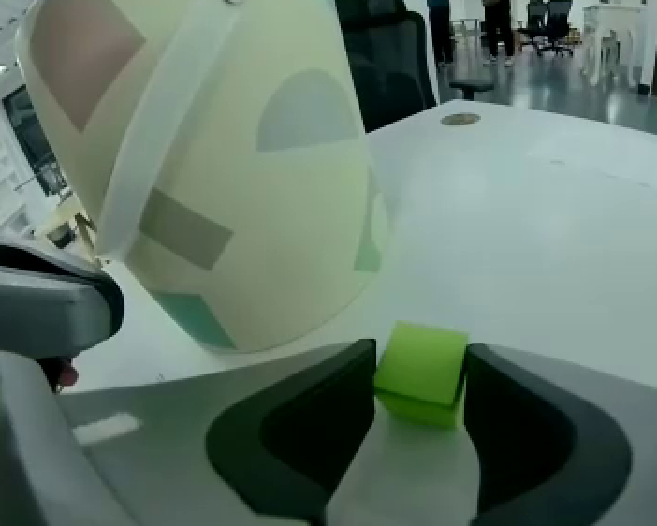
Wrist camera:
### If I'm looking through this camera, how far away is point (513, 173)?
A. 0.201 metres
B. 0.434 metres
A

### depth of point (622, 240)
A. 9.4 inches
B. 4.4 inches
B

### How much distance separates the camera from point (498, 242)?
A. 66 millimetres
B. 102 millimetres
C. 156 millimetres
C

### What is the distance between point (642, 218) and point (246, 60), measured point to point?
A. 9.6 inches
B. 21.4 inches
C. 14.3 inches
A

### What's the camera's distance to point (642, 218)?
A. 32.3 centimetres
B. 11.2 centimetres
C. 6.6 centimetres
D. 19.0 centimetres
B

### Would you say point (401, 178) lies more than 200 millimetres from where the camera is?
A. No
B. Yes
B

